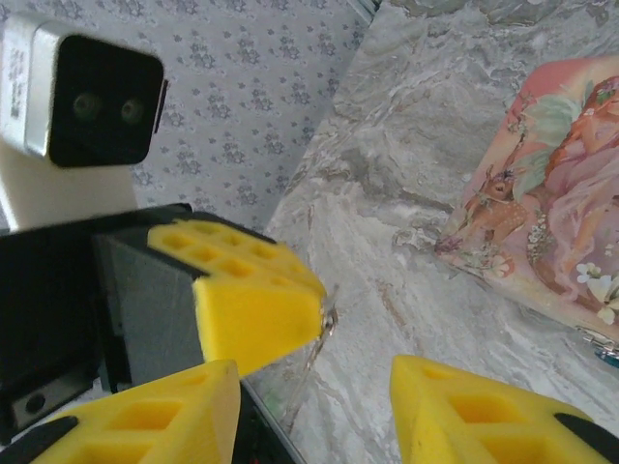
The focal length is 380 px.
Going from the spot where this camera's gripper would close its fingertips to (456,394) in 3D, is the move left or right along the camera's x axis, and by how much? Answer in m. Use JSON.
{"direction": "right", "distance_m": 0.026}

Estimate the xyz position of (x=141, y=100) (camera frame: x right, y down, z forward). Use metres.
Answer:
(-0.062, -0.049, 0.138)

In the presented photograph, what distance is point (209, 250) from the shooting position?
125mm

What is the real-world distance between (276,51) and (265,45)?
0.023m

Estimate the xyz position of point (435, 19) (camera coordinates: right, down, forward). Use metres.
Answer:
(0.191, -0.326, 0.573)

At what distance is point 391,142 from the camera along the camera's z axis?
536mm

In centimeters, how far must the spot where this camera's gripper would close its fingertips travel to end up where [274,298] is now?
2.7

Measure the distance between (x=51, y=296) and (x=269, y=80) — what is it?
68.3 centimetres

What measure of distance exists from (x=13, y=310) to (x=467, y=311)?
0.341 m

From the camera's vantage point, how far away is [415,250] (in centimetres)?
42.6

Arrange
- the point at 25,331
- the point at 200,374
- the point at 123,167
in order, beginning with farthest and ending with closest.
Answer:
the point at 123,167, the point at 25,331, the point at 200,374

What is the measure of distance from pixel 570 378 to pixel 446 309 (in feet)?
0.378

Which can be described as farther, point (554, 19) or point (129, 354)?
point (554, 19)

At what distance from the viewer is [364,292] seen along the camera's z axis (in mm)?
459

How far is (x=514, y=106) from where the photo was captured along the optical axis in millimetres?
299

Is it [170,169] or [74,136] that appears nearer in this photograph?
[74,136]

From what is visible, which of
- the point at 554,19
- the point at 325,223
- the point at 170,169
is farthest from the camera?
the point at 170,169

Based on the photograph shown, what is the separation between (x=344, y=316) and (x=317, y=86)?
516mm

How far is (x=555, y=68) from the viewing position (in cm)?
28.6

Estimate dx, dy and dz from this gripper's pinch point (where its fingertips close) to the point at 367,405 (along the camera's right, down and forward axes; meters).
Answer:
(0.058, 0.145, 0.299)

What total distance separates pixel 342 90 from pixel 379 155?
0.224 m

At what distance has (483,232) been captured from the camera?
0.277 meters

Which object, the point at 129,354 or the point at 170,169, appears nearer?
the point at 129,354

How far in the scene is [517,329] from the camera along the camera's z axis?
1.028 feet

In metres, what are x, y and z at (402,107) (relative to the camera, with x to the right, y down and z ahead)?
(0.134, -0.181, 0.547)

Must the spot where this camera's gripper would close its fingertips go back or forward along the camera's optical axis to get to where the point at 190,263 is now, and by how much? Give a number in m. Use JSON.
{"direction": "forward", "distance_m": 0.020}

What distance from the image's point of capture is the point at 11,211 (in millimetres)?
127
